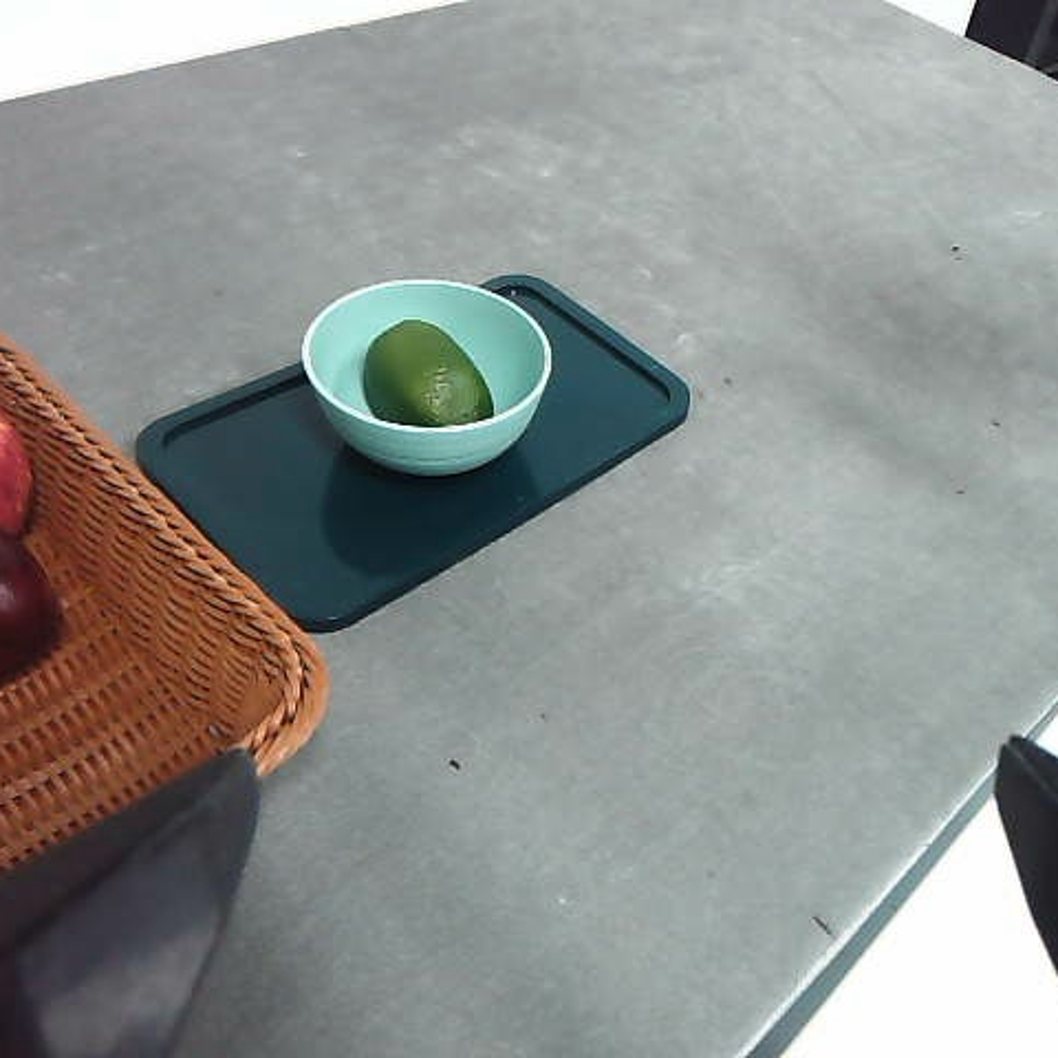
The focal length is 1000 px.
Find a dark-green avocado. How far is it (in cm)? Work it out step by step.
Location: (426, 375)
Endpoints: (364, 373), (479, 373)
Size in pixels = 479 − 364 = 115 px
Actual size ≈ 5.9 cm
Distance from the camera = focal length × actual size ÷ size in pixels = 1000 × 5.9 ÷ 115 = 51.3 cm
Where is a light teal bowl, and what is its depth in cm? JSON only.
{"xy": [488, 428], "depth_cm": 48.9}
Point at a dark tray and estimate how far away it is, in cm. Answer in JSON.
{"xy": [329, 532], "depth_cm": 48.8}
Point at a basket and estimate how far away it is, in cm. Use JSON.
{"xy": [111, 660], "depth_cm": 41.9}
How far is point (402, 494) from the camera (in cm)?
51.1
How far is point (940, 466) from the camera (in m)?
0.582
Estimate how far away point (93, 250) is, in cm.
61.7
